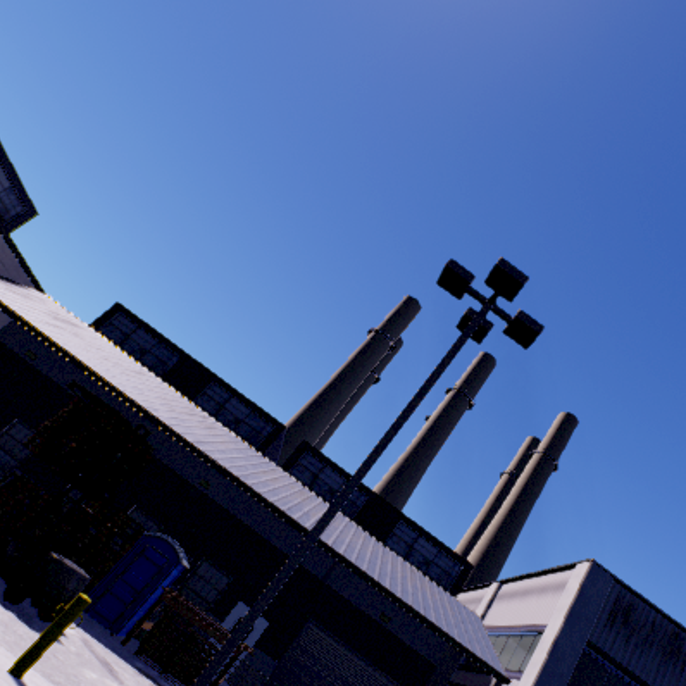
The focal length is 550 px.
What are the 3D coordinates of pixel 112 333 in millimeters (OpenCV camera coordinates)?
(-11412, -162, 30249)

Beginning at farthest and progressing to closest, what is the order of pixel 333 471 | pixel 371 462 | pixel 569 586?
pixel 333 471 → pixel 569 586 → pixel 371 462

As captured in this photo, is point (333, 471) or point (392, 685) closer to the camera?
point (392, 685)

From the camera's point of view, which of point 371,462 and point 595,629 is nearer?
point 371,462

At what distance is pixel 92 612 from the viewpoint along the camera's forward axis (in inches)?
641

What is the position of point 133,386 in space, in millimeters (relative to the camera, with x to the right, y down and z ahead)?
(-7327, 1777, 20959)

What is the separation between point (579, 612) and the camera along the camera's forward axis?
15.9 metres

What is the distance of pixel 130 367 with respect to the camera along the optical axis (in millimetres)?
23897

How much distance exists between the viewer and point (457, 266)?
1148 centimetres

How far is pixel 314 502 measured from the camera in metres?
22.5

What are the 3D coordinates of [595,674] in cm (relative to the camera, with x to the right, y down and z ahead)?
(798, 1054, 1536)

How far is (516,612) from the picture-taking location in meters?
20.1

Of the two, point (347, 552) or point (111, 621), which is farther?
point (347, 552)

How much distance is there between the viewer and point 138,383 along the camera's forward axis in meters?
22.1

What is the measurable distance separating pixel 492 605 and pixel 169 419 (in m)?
15.9

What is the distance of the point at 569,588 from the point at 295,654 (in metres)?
11.4

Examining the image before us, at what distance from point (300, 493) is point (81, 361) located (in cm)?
913

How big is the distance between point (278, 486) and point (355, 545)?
367cm

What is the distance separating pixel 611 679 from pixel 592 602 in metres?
2.42

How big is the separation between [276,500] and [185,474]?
22.8 ft

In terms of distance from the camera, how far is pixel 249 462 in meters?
21.5

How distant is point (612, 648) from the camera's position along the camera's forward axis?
1568 centimetres

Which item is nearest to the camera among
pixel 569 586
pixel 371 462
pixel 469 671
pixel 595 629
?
pixel 371 462
